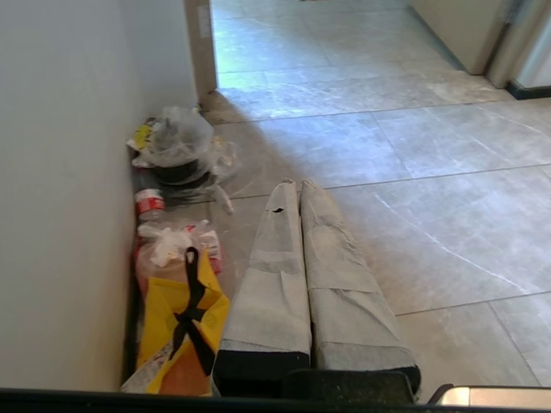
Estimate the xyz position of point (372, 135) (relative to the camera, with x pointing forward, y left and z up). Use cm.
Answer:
(128.0, -32.9, 24.2)

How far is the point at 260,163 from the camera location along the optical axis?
3.819 ft

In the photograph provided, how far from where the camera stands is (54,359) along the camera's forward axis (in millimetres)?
435

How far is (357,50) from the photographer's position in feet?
5.751

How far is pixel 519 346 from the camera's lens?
78.3 cm

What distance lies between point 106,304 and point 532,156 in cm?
131.1

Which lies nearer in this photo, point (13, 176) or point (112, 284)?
point (13, 176)

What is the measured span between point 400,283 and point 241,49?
4.343ft

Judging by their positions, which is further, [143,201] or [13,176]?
[143,201]

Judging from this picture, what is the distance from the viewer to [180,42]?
3.563 ft

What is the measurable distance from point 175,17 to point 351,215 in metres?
0.740

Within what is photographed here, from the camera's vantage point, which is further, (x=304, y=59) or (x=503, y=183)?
(x=304, y=59)

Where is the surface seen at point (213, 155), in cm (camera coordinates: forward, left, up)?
(101.9, 17.2, 14.0)

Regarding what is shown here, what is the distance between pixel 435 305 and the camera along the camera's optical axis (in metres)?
0.843

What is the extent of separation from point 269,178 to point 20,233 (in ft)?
2.547

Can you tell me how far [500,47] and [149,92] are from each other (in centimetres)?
133.9

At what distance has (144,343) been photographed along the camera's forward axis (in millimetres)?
597

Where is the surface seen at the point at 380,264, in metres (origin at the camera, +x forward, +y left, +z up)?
(0.916, -0.256, -0.141)

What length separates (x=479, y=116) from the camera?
1381 mm

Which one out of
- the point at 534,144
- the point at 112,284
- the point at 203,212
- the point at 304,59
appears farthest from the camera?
the point at 304,59

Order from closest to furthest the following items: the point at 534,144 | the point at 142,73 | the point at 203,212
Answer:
the point at 203,212, the point at 142,73, the point at 534,144

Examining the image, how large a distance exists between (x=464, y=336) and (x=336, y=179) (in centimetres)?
53.1

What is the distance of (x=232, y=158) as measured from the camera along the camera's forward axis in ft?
3.556
